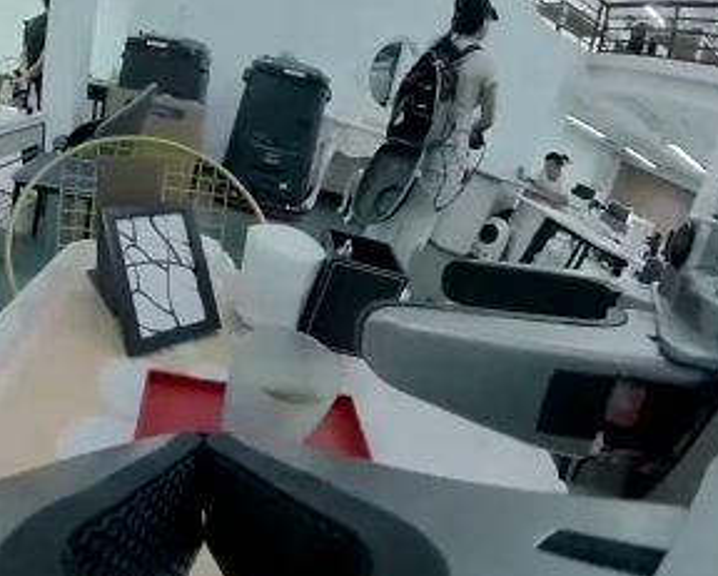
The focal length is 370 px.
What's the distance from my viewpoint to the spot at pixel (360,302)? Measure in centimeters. Around 41.9 cm
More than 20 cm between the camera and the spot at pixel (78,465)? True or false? False
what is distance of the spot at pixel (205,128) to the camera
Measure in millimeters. Around 2512 mm
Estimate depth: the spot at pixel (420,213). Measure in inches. Around 76.1 in
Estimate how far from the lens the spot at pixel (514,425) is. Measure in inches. Around 4.5 in
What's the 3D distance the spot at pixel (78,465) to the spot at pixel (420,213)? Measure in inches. Around 76.6 in
